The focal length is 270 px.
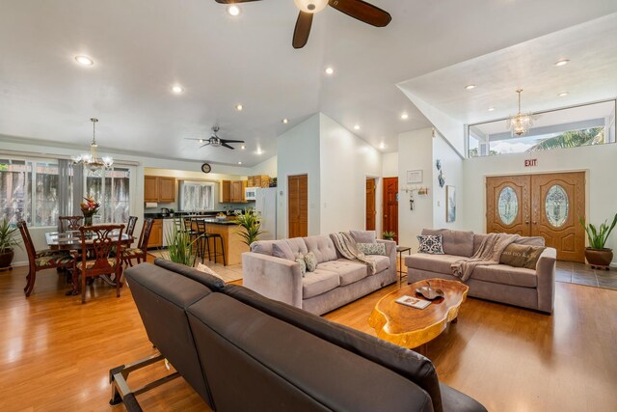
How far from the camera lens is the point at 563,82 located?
187 inches

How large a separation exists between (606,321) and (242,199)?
8.49m

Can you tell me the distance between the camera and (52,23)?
9.45 ft

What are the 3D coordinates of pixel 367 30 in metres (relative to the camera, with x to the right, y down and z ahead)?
(0.71, -2.10, 3.28)

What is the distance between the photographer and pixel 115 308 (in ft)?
11.1

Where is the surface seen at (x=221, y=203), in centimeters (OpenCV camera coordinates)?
(-296, -10, 931)

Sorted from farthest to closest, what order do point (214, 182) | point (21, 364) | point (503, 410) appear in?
1. point (214, 182)
2. point (21, 364)
3. point (503, 410)

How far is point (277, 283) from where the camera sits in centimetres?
300

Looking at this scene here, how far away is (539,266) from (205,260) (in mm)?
5815

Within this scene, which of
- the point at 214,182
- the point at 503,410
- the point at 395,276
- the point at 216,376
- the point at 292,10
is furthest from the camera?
the point at 214,182

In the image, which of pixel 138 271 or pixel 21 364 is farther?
pixel 21 364

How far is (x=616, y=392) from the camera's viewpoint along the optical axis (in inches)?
75.0

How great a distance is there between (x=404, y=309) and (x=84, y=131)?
674cm

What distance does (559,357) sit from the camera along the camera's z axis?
2.32 m

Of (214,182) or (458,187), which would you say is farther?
(214,182)

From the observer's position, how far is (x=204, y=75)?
409 centimetres

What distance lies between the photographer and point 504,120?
21.7 feet

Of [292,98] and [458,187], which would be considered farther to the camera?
[458,187]

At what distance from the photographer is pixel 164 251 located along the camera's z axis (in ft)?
24.2

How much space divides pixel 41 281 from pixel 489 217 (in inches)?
368

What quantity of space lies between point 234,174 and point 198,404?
810cm

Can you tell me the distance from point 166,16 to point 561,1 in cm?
409

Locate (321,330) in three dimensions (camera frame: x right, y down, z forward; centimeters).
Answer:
(4, 43, 94)
